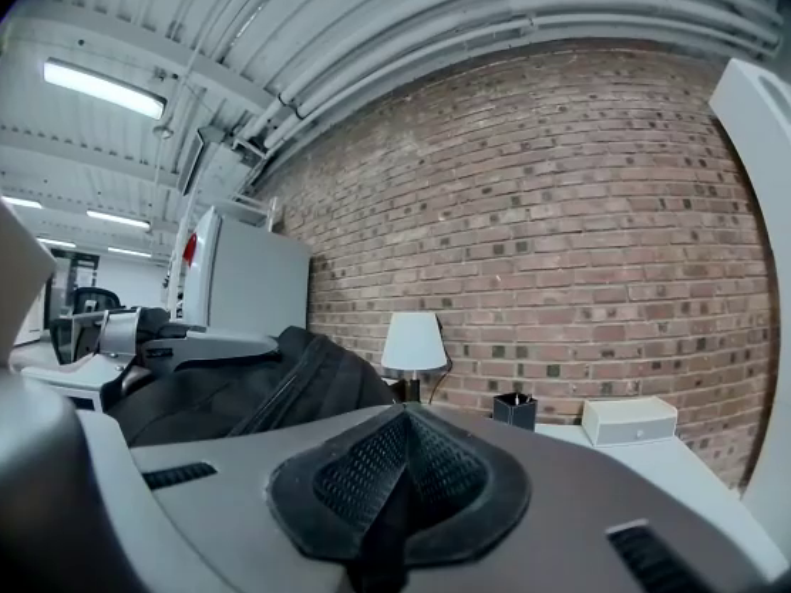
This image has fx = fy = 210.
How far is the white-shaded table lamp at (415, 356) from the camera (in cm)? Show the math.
Actual span ~ 19.7 cm
Edges: (383, 356), (446, 356)
Span in pixels = 446 - 383 = 63 px
Distance from the camera = focal length * actual span / span in pixels = 210 * 19.7 / 63 = 65.7 cm
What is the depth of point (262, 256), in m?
0.90
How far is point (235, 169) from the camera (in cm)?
170.1
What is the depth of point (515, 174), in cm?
69.2
